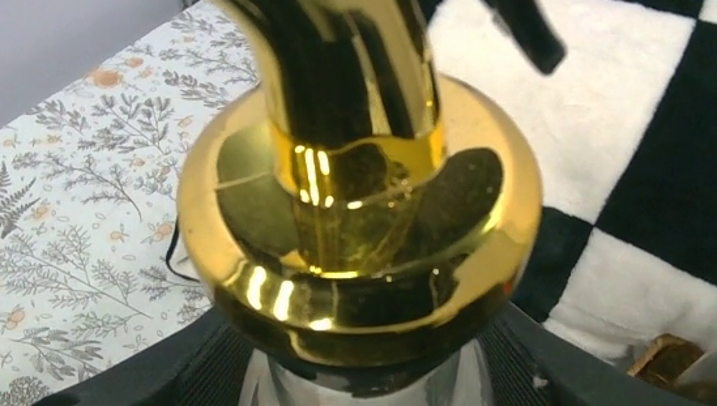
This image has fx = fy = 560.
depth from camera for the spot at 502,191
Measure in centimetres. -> About 7.3 cm.
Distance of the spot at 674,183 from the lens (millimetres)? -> About 308 mm.
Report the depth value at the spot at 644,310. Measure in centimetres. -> About 34.1 cm.
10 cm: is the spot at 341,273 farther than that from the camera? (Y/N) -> N.
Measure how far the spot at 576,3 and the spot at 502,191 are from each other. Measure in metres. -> About 0.330 m.
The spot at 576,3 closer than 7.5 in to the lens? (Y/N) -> N.
